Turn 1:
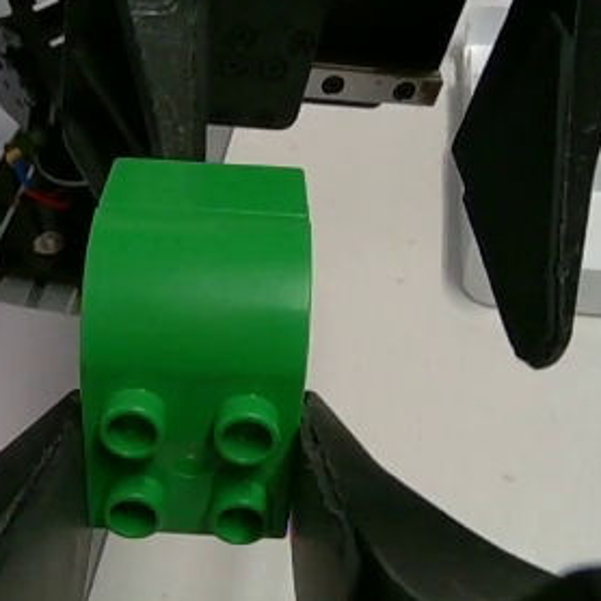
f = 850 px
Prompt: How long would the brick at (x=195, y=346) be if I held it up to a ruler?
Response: 5.8 centimetres

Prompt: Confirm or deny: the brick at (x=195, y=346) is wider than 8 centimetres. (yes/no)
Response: no

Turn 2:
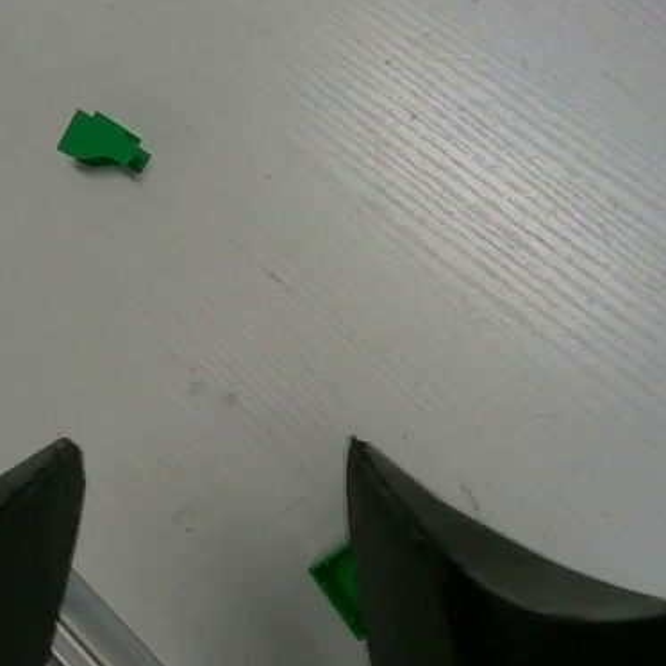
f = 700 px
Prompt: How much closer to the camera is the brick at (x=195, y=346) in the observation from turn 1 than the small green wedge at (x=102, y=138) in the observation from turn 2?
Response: 16.9 centimetres

